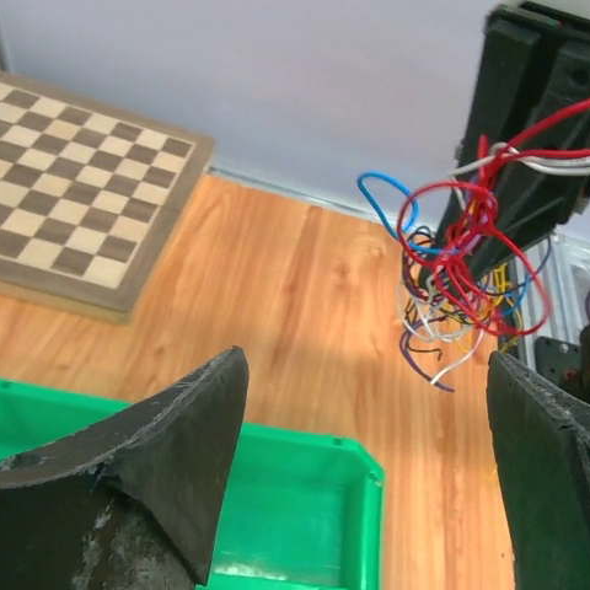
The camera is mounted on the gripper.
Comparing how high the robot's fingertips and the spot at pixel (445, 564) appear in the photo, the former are higher.
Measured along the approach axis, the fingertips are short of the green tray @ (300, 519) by 0.061 m.
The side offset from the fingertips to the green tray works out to 0.059 m to the left.
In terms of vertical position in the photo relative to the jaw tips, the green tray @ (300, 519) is further down.
